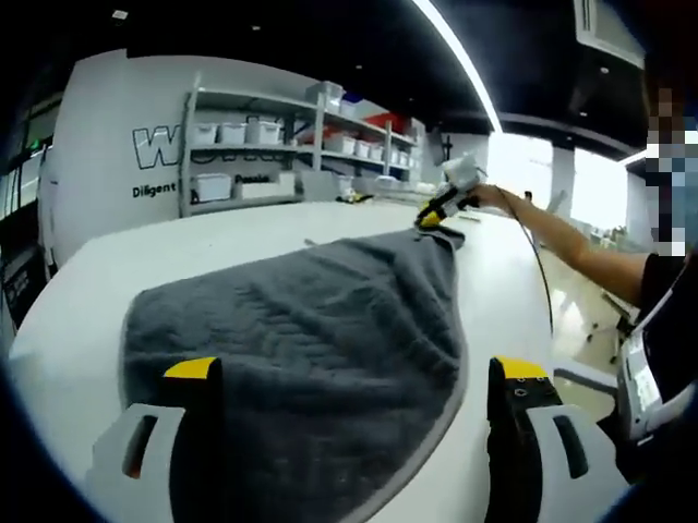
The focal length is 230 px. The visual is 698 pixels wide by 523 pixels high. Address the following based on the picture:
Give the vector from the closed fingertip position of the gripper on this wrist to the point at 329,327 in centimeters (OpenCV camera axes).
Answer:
(-1.9, 1.0, 7.7)

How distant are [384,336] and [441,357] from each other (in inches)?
2.11

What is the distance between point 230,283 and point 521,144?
6.49 meters

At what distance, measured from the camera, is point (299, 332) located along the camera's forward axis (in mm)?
190

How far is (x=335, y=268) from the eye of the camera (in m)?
0.34

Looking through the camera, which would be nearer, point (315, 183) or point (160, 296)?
point (160, 296)

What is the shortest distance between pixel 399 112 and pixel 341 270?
541.6cm

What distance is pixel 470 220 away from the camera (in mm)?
1087

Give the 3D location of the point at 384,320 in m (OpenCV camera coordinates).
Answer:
(0.029, 0.057, 0.213)

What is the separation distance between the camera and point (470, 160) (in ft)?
1.40

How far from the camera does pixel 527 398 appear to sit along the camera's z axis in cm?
6.3

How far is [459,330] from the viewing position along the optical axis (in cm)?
20.5

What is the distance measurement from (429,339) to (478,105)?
5576 millimetres

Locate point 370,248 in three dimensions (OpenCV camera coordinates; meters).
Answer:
(0.030, -0.022, 0.435)

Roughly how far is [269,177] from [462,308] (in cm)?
302.5

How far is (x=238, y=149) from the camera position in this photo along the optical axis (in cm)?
231.0

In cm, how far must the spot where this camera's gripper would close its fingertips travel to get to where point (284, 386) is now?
5.3

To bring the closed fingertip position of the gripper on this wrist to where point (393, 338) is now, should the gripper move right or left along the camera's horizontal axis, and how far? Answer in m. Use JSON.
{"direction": "right", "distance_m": 0.036}

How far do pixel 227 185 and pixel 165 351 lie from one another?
241.2 centimetres

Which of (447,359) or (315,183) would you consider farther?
(315,183)

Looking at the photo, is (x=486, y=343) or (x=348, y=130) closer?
(x=486, y=343)

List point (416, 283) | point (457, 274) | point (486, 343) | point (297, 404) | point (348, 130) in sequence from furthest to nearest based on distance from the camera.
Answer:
point (348, 130), point (457, 274), point (416, 283), point (486, 343), point (297, 404)

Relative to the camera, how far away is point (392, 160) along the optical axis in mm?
3882

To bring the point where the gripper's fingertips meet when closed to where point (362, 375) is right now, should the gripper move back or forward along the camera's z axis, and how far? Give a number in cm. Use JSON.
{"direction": "forward", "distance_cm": 2.4}

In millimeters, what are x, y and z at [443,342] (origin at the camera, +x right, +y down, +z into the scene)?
(77, 71, 181)

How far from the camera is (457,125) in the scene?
16.415 feet

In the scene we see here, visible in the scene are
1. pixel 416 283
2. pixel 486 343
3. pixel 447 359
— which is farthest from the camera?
pixel 416 283
